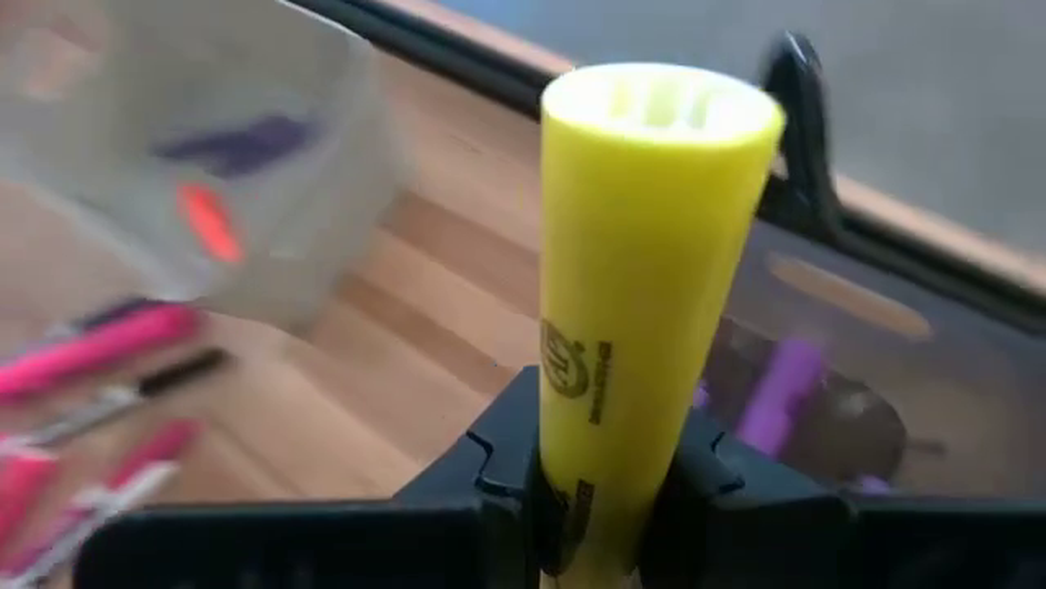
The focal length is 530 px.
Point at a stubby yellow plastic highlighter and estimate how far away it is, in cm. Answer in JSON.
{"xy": [641, 311], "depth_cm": 4.9}
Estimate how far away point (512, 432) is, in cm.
7.4
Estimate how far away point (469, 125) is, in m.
0.303
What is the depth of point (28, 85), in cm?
36.5
